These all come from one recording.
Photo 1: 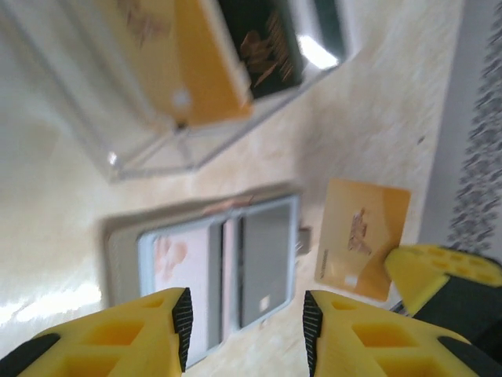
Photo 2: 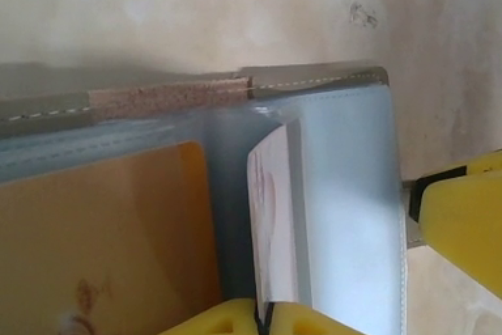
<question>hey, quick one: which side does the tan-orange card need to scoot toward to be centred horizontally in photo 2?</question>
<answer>right</answer>
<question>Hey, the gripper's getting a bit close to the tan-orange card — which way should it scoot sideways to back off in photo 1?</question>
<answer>left</answer>
